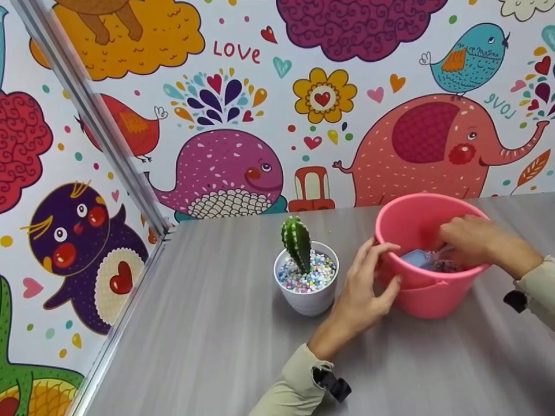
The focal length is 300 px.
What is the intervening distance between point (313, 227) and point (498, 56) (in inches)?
22.55

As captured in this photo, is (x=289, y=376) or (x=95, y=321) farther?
(x=95, y=321)

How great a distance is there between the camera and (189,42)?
0.631 metres

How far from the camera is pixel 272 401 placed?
0.449 metres

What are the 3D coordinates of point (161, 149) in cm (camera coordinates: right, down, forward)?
(-29.7, -15.2, 80.9)

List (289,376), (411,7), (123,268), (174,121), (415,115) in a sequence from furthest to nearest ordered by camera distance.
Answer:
(123,268)
(174,121)
(415,115)
(411,7)
(289,376)

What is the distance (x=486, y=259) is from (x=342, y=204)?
45.7cm

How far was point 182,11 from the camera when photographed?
0.595 metres

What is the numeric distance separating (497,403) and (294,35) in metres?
0.749

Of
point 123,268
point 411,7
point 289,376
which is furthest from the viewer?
point 123,268

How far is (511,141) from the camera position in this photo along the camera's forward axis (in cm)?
69.1

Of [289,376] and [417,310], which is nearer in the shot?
[289,376]

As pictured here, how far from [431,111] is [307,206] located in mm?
408

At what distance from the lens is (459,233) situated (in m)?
0.485

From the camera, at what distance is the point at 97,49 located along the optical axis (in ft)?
2.159

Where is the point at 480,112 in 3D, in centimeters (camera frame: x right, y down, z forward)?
(47.1, -22.1, 65.6)

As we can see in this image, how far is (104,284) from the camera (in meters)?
0.759

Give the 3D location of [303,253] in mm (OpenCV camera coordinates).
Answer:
(48, 82, 546)

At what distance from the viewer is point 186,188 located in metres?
0.883

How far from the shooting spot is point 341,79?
0.646 meters

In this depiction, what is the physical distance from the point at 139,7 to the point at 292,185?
506 mm

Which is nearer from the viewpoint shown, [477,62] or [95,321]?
[477,62]

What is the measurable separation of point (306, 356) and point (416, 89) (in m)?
0.585
